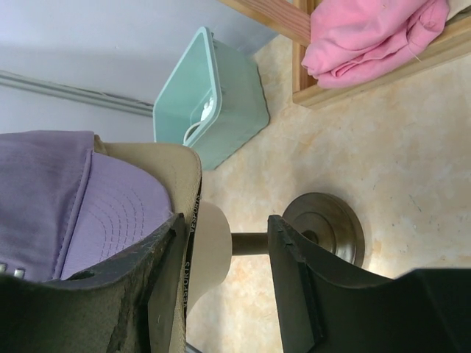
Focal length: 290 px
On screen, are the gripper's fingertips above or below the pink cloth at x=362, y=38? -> below
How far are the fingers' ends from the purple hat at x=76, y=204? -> 0.104 m
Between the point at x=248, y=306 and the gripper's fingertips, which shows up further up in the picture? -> the gripper's fingertips
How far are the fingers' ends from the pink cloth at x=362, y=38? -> 0.302 m
